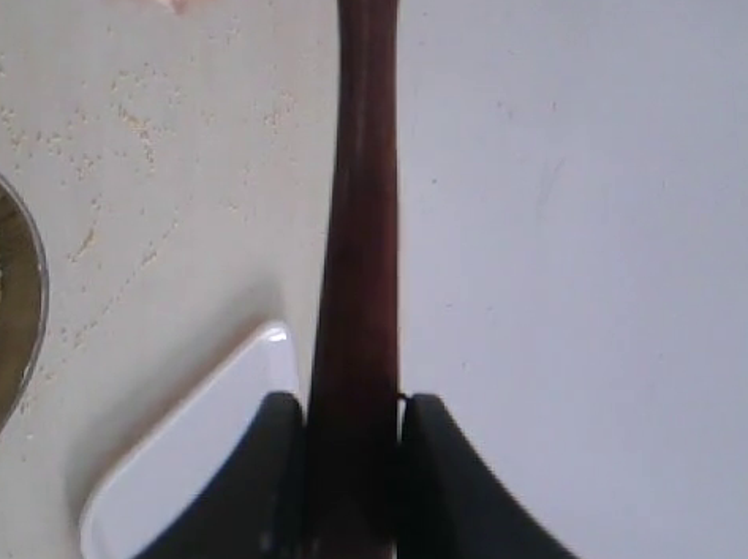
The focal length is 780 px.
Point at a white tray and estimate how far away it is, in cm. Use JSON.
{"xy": [193, 450], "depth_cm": 50.6}
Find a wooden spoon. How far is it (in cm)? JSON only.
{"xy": [359, 199], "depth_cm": 11.1}
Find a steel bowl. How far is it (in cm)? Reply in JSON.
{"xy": [3, 373], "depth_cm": 29.2}
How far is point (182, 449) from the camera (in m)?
0.496
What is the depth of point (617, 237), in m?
0.511
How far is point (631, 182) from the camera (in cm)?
49.5
